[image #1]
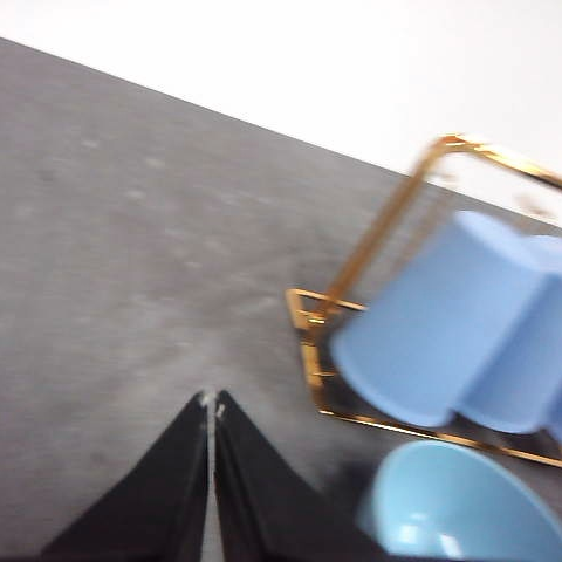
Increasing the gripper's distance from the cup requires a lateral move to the left.
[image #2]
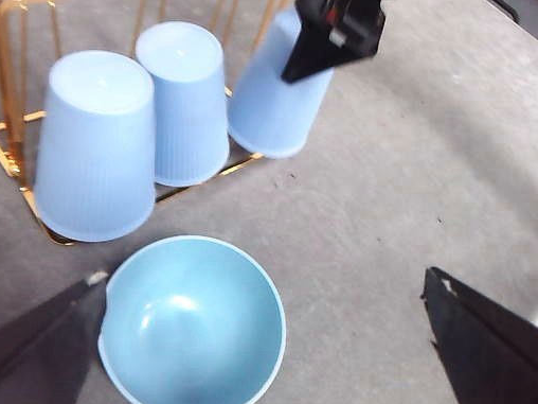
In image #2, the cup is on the left.
